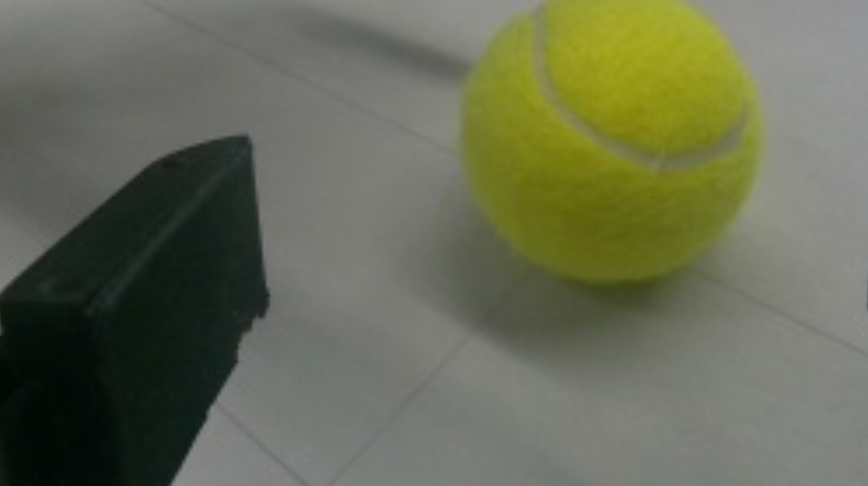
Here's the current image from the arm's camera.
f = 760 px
Could you tell me whether the tennis ball would fit into a gap 10 cm wide? (yes/no)
Answer:
Yes.
The tennis ball — depth? A rough figure will do.
Answer:
14 cm.
